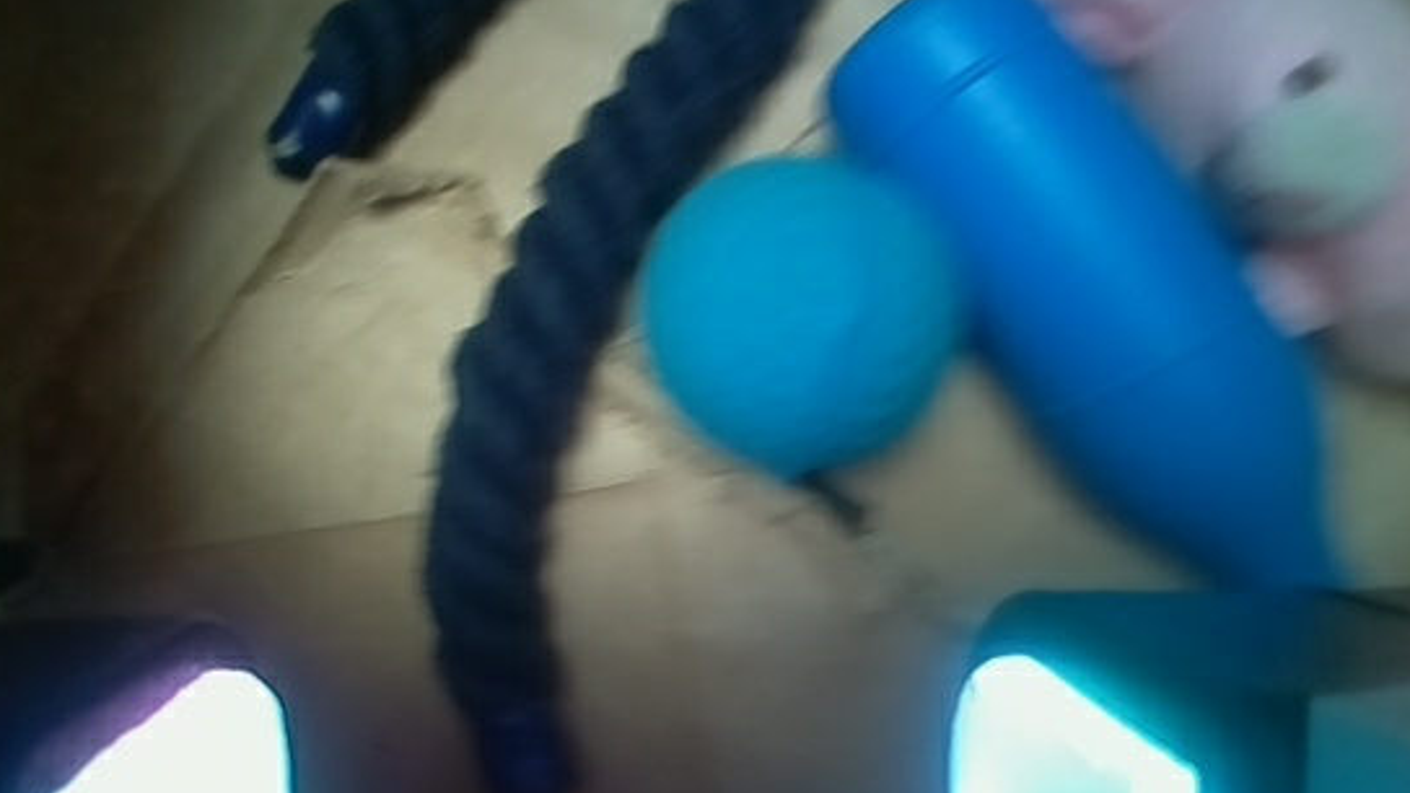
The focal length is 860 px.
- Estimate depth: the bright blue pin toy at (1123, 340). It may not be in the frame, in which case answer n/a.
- 10.3 centimetres.
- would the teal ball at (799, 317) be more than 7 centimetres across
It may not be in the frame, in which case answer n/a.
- No.
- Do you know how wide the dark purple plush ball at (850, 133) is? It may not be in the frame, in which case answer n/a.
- n/a
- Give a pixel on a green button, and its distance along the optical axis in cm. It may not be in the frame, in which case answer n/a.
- n/a
